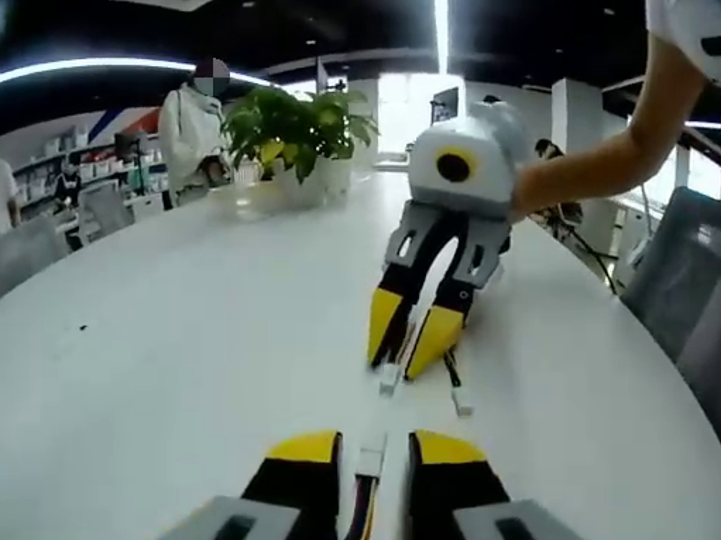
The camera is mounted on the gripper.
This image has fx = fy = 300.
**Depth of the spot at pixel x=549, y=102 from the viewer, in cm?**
It's roughly 414.9 centimeters from the lens.

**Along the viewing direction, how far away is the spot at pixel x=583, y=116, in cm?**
Close to 340.0 centimeters.

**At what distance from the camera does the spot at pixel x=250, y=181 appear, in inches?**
About 27.6 inches from the camera.

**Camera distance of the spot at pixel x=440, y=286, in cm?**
That's 18.8 centimeters.

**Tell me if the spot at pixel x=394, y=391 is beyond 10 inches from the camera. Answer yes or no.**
No

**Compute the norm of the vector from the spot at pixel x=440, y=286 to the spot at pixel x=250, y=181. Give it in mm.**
Approximately 659 millimeters.

